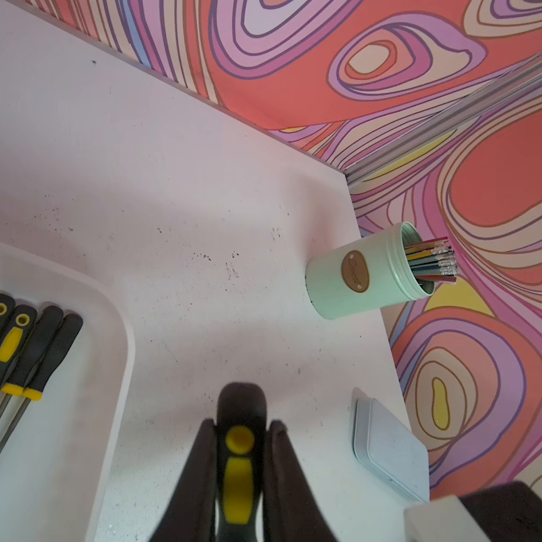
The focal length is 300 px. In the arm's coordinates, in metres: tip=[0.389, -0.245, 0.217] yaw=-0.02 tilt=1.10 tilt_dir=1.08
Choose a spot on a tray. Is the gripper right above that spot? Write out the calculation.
Tray: at (42, 492)
Going straight down, the gripper lands at: (63, 429)
Error right in the image ≈ -0.005 m
Error up in the image ≈ -0.037 m
Image right, in the arm's axes = (cos(yaw), sin(yaw)) = (cos(-0.02), sin(-0.02)) = (1.000, -0.020)
Image up, in the arm's axes = (-sin(yaw), cos(yaw)) = (0.020, 1.000)
Move = error right × image right + error up × image up = -0.005 × (1.000, -0.020) + (-0.037) × (0.020, 1.000) = (-0.006, -0.037) m
Target = tip + move = (0.389, -0.245) + (-0.006, -0.037) = (0.383, -0.282) m
Length of the move = √((-0.006)² + (-0.037)²) = 0.037 m
Lined up (within 0.02 m)? 0.037 ≥ 0.02, so no
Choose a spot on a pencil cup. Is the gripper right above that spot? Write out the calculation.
Pencil cup: at (361, 277)
Going straight down, the gripper lands at: (63, 429)
Error right in the image ≈ 0.320 m
Error up in the image ≈ 0.178 m
Image right, in the arm's axes = (cos(yaw), sin(yaw)) = (cos(-0.02), sin(-0.02)) = (1.000, -0.020)
Image up, in the arm's axes = (-sin(yaw), cos(yaw)) = (0.020, 1.000)
Move = error right × image right + error up × image up = 0.320 × (1.000, -0.020) + 0.178 × (0.020, 1.000) = (0.324, 0.172) m
Target = tip + move = (0.389, -0.245) + (0.324, 0.172) = (0.713, -0.073) m
Length of the move = √(0.324² + 0.172²) = 0.367 m
Lined up (within 0.02 m)? 0.367 ≥ 0.02, so no
